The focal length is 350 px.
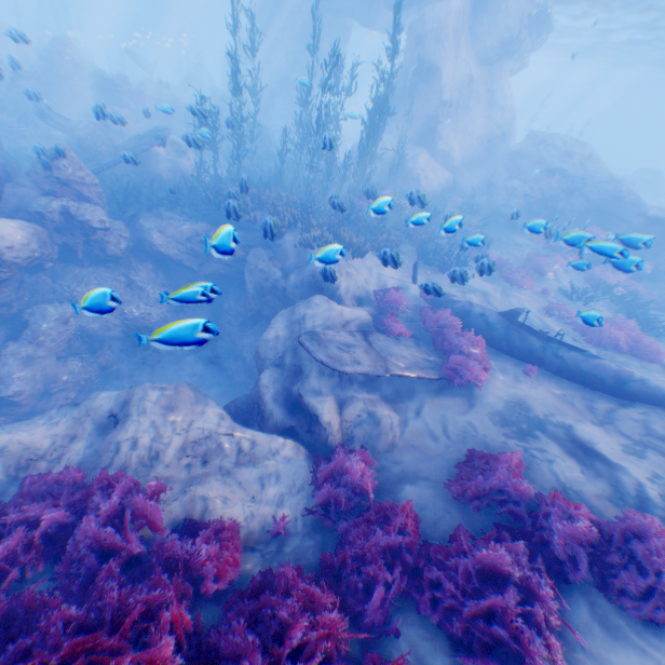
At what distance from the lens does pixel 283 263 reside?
513 inches

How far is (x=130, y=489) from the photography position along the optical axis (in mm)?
5146

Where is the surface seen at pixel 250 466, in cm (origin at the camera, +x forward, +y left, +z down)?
(663, 156, 257)

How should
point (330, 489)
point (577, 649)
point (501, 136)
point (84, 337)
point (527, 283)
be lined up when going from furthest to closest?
point (501, 136) → point (527, 283) → point (84, 337) → point (330, 489) → point (577, 649)

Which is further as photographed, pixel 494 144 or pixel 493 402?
pixel 494 144

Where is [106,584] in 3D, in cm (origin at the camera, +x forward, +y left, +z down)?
(361, 235, 261)

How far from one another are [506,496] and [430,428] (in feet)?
7.21

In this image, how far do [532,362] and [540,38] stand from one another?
962 inches

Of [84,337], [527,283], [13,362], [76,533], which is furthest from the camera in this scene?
[527,283]

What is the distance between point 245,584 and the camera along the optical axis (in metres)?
4.60

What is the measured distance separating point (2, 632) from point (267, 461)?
3904 mm

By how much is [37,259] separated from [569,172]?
25354 mm

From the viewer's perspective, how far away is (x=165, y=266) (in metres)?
13.5

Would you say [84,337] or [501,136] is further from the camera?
[501,136]

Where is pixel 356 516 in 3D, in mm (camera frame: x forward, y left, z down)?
(5612, -391, 2969)

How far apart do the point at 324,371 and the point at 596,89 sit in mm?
76071

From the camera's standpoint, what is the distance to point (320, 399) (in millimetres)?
7946

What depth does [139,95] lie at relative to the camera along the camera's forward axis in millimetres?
23127

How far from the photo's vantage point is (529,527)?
5005 millimetres

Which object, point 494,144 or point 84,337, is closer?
point 84,337

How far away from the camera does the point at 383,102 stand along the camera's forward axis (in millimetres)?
14326

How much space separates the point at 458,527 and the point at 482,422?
2.91 meters

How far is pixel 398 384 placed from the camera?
8.96m
